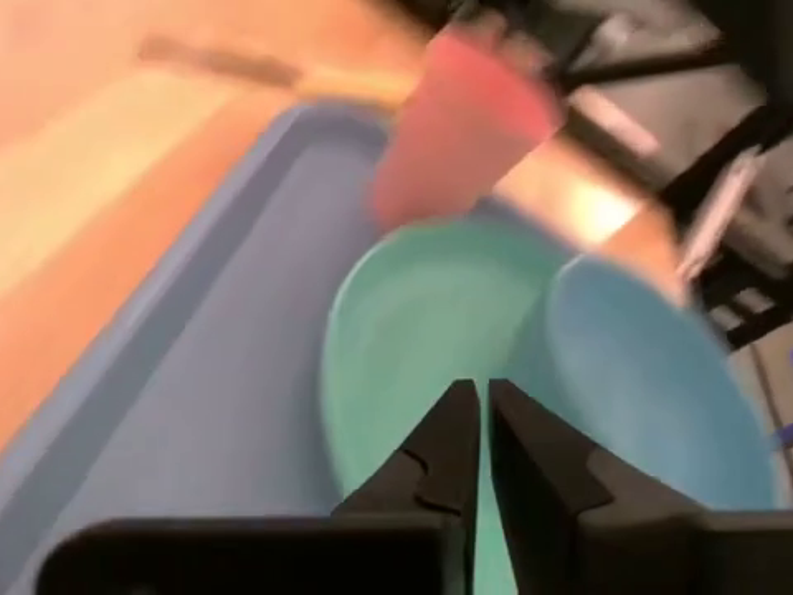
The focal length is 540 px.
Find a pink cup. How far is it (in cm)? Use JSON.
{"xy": [435, 157], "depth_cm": 28.0}
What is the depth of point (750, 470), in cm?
26.6
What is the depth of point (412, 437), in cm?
7.9
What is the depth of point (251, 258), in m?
0.266
